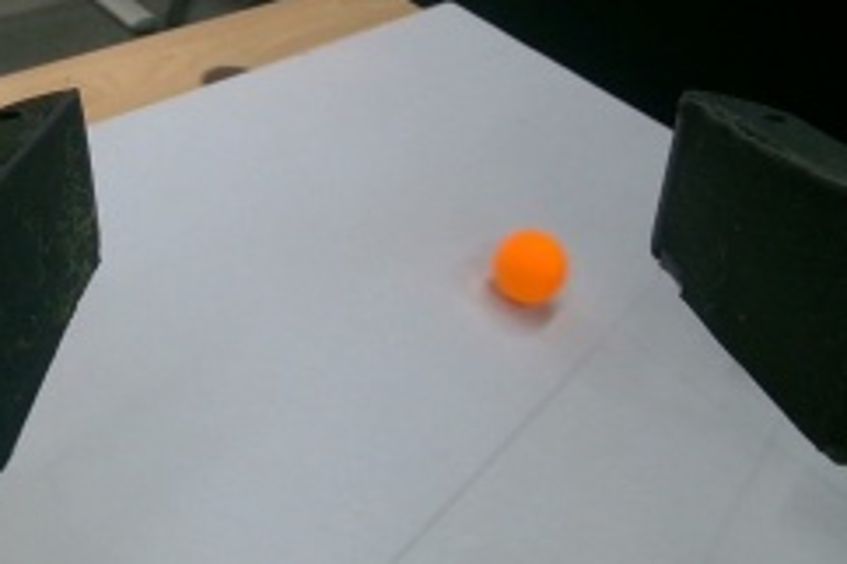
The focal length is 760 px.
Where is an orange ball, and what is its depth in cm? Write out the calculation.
Location: (533, 253)
Edges: (530, 229), (530, 303)
Apparent size = 303 - 229 = 74 px
Real size ≈ 3.9 cm
Depth = focal length · real size / apparent size = 760 · 3.9 / 74 = 40.1 cm
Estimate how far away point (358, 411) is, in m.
0.35
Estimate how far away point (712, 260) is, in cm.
9.6
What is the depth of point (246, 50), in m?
0.62
